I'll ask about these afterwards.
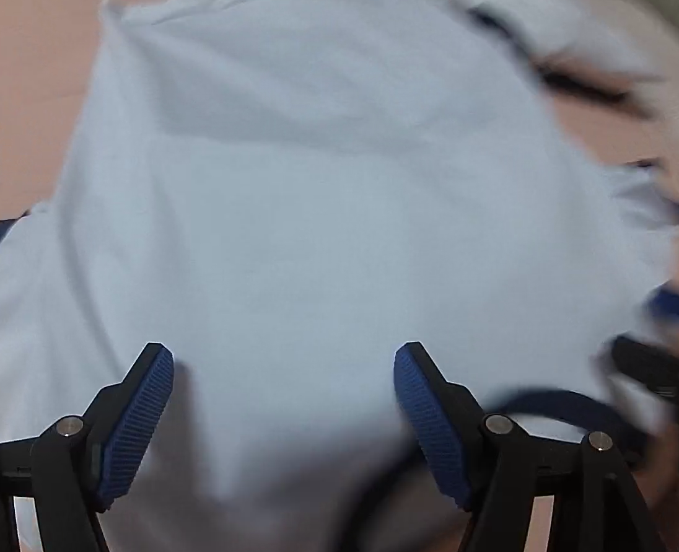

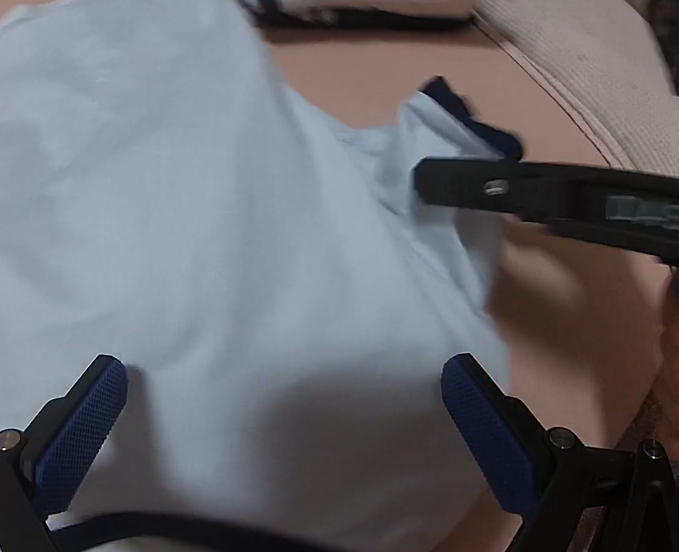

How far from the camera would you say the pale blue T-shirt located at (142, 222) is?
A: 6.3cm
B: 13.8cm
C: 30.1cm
B
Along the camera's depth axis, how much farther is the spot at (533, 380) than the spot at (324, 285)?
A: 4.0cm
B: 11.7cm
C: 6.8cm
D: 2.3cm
D
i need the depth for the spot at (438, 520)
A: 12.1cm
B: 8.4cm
A
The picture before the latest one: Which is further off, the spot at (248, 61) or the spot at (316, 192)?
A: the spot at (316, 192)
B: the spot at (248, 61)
B
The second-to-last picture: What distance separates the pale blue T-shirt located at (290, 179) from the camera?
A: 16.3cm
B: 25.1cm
A
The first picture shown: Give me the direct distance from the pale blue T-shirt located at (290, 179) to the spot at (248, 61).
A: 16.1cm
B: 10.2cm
B
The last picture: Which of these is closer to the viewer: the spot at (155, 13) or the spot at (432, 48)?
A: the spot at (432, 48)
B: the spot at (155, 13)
B
